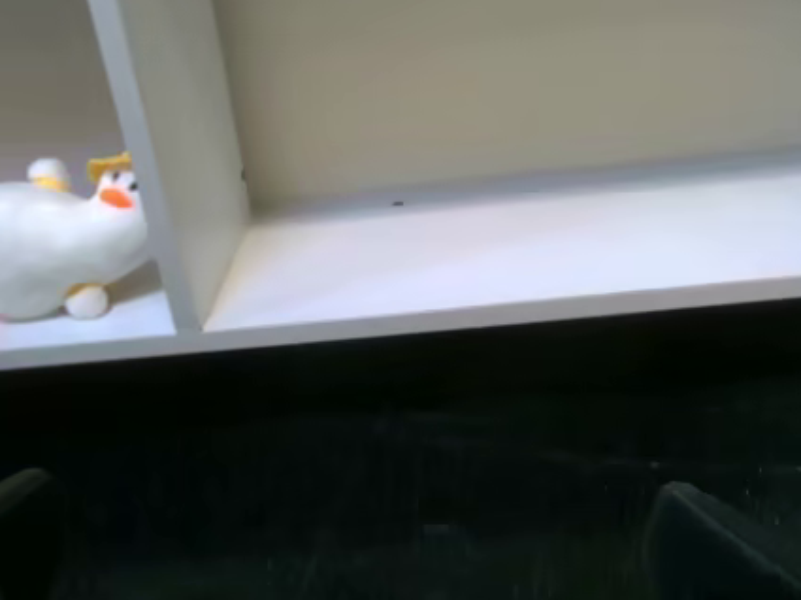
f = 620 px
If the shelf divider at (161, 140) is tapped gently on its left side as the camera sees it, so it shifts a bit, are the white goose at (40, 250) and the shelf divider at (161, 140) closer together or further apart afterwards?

further apart

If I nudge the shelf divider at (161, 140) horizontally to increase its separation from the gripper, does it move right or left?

left

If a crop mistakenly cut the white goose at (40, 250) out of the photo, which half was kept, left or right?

right

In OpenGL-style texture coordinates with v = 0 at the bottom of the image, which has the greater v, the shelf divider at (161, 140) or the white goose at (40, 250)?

the shelf divider

